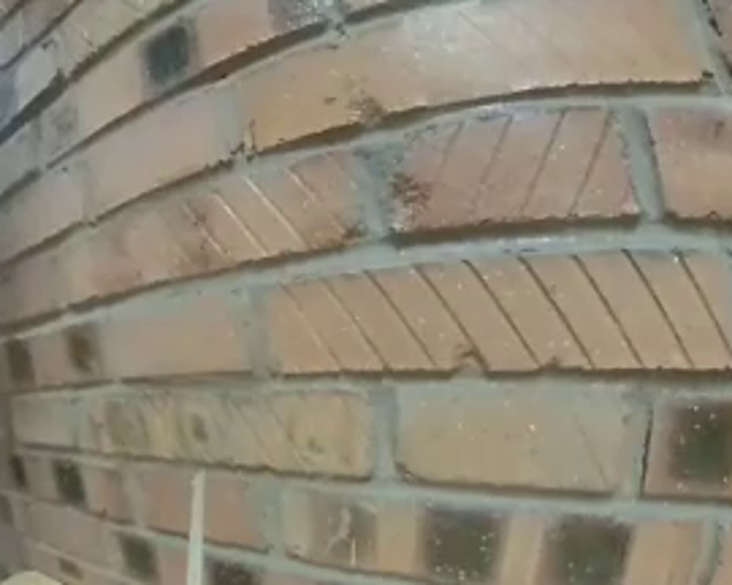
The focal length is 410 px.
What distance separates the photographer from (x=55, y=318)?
0.27m

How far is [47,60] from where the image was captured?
0.885 feet

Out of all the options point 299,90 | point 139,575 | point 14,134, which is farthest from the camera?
point 14,134

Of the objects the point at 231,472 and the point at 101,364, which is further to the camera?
the point at 101,364

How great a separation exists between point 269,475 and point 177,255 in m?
0.15

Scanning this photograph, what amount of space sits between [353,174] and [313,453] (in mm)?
147

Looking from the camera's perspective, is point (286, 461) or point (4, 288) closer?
point (286, 461)

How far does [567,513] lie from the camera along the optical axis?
0.618ft

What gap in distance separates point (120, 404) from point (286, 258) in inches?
6.49

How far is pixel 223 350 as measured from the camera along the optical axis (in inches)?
9.14

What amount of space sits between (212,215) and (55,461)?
0.27m

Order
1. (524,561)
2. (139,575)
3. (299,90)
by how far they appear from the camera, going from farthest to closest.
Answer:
(139,575) > (299,90) > (524,561)

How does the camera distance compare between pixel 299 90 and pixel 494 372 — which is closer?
pixel 494 372

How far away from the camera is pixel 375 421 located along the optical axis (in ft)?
0.69

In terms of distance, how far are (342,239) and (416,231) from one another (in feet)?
0.12

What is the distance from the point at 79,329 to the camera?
26.2 centimetres

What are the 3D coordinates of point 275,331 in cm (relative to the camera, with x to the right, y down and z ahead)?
(-4.9, 2.0, 22.5)

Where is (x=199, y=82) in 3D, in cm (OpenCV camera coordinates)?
(-8.8, -13.1, 23.7)

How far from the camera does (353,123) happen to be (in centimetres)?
21.6

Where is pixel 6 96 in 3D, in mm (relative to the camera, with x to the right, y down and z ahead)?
(-292, -208, 284)

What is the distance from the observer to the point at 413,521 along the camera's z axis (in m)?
0.20

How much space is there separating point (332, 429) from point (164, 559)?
7.34 inches

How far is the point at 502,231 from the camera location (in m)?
0.20
